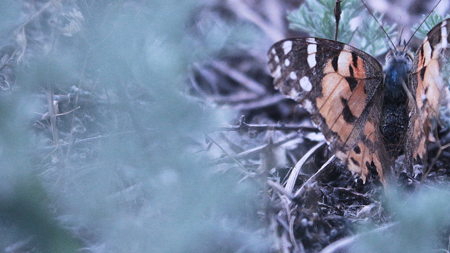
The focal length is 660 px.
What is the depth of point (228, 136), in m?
0.17
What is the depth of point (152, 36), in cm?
12.3
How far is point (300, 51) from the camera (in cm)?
15.4
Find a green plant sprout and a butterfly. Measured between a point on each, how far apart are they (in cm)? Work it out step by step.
Green plant sprout: pixel (378, 42), depth ≈ 15.8 cm
Butterfly: pixel (367, 96), depth ≈ 15.7 cm
Gap in the image plane ≈ 1.3 cm
Depth gap = 15.8 - 15.7 = 0.1 cm
Straight-line distance = √(gap in the image plane² + depth gap²) = √(1.3² + 0.1²) = 1.3 cm
